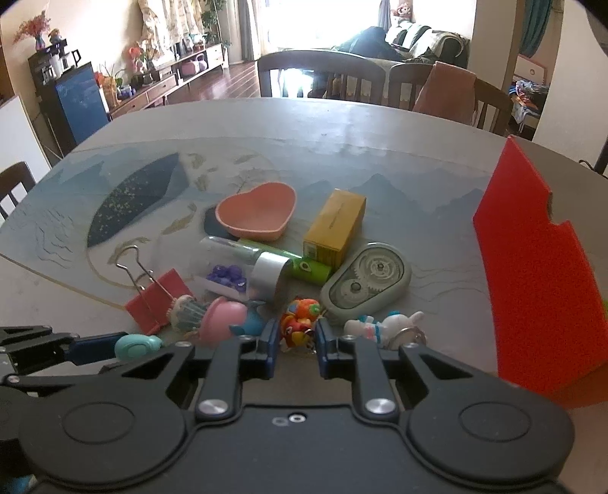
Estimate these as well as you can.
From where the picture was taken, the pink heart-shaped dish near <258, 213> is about 25.0 cm away.
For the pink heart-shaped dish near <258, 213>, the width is 7.0 cm.
